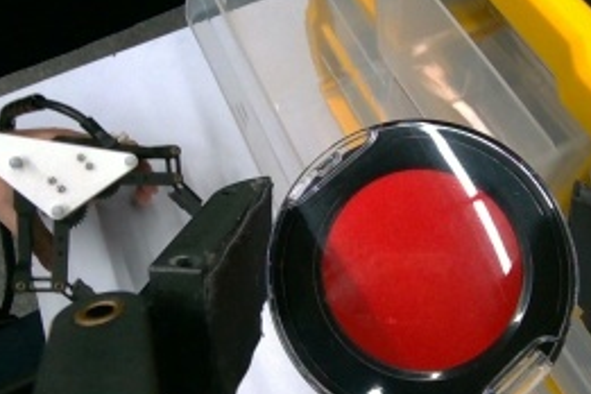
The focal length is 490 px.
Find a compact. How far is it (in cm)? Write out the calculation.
Location: (422, 277)
Endpoints: (270, 276), (576, 276)
Size in the image = 576 - 270 = 306 px
Real size: about 5.1 cm
Depth = focal length * real size / size in the image = 490 * 5.1 / 306 = 8.2 cm
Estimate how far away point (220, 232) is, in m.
0.074
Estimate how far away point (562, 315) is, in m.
0.080
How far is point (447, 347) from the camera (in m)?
0.080
